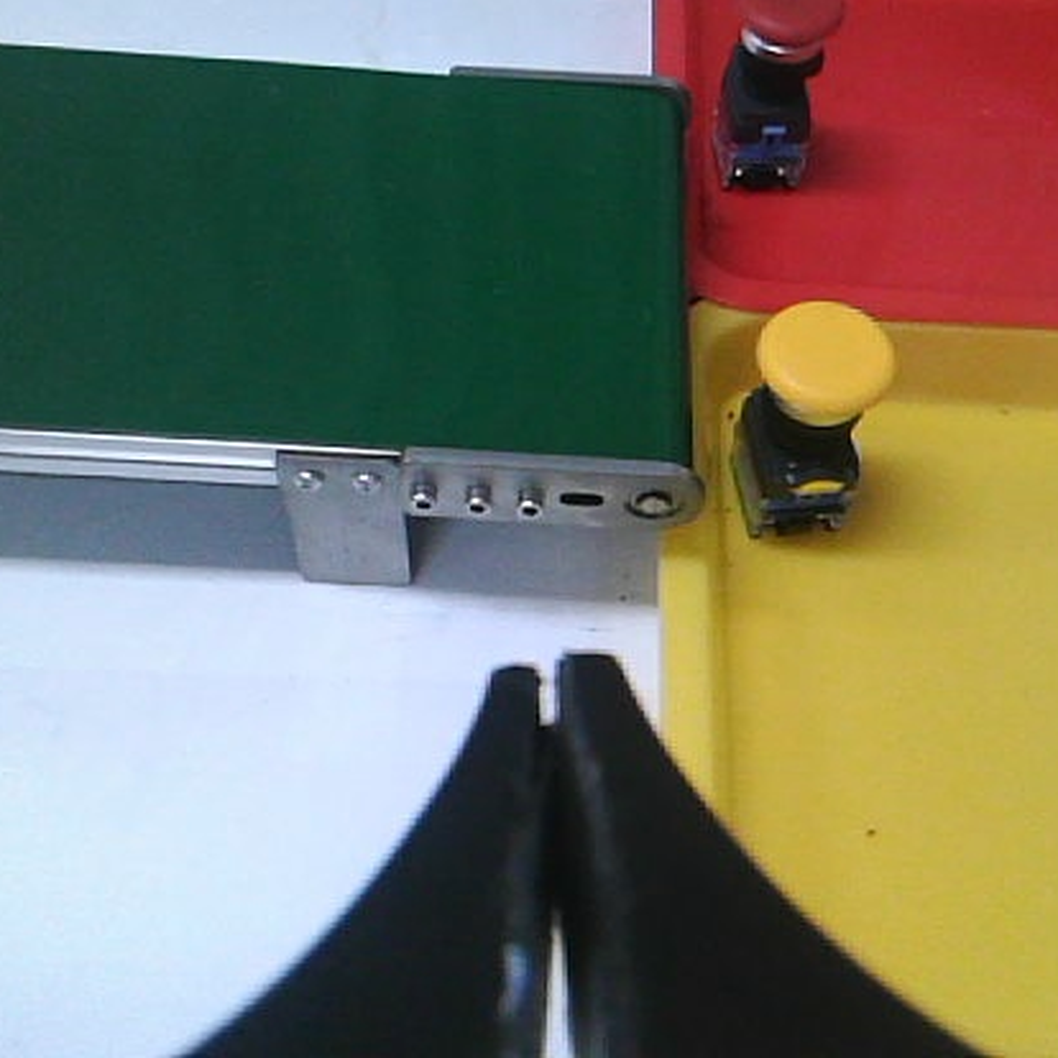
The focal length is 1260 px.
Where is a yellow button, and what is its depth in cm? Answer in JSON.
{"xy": [824, 353], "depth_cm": 34.1}
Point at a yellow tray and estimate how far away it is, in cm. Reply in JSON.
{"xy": [1033, 727], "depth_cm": 36.0}
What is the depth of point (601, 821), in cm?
8.5
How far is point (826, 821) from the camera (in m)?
0.34
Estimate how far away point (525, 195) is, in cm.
38.3
